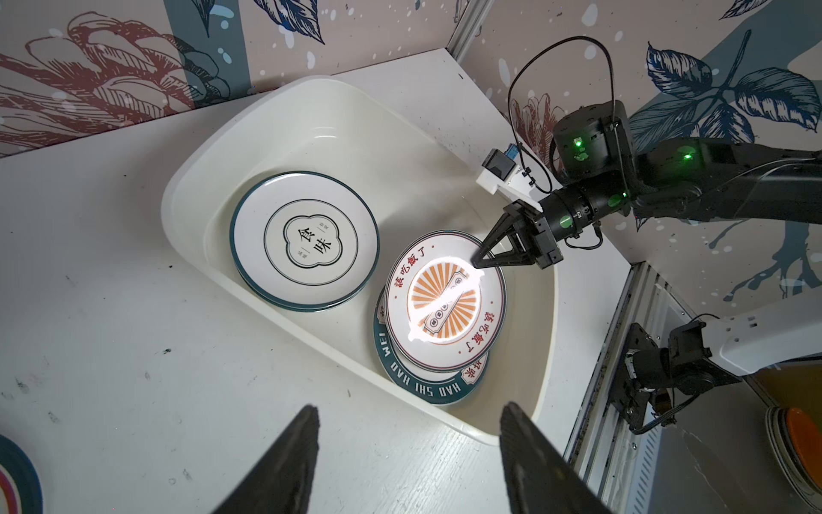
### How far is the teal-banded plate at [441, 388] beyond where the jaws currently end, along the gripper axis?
0.201 meters or so.

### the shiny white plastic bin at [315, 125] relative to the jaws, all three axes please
0.137 meters to the left, 0.049 meters up and 0.417 meters forward, gripper frame.

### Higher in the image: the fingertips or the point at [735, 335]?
The point at [735, 335] is higher in the image.

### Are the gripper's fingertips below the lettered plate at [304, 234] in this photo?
Yes.

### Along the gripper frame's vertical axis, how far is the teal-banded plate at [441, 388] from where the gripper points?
For the arm to point straight at the teal-banded plate at [441, 388], its up/down shift in the gripper's frame is 0.232 meters down.

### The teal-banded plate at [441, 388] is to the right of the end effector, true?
Yes.

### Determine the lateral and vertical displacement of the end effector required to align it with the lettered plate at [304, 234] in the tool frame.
To center the lettered plate at [304, 234] on the tool axis, the gripper moves 0.132 meters to the left and 0.064 meters down.

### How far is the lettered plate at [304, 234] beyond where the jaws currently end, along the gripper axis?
Estimated 0.287 meters.

